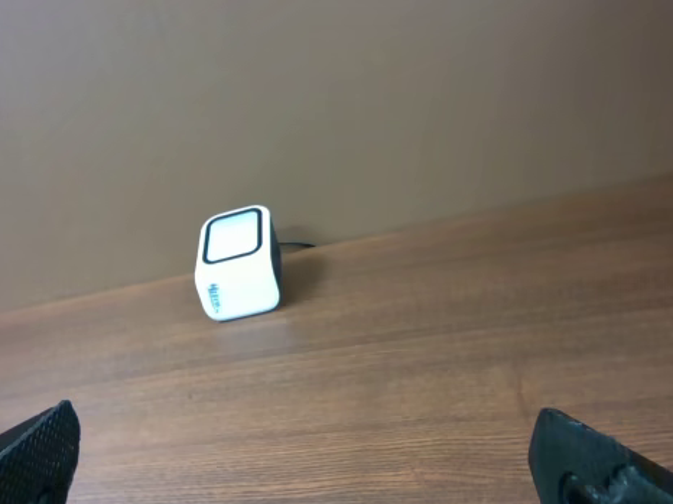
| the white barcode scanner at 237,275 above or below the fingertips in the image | above |
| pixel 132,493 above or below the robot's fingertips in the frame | below |
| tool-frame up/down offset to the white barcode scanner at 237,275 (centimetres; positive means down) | 15.7 |
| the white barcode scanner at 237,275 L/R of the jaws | left |
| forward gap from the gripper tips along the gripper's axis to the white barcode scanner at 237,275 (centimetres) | 38.4 |
